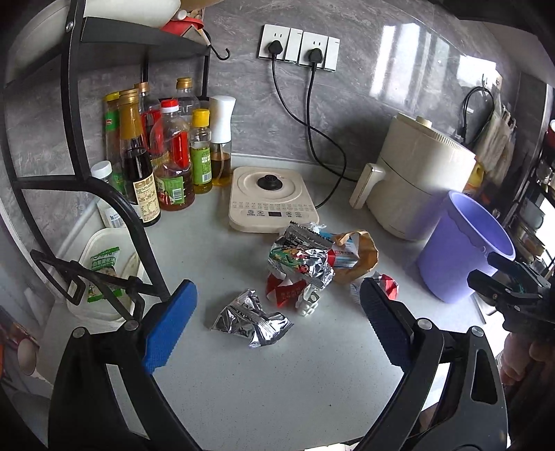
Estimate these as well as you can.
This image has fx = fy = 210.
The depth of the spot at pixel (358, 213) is 19.2 in.
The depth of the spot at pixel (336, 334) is 10.1 in.
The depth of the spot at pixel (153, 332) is 2.5 in.
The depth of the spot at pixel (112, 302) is 5.7 in.
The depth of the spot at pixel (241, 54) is 14.2 in.
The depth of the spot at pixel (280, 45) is 13.4 in.
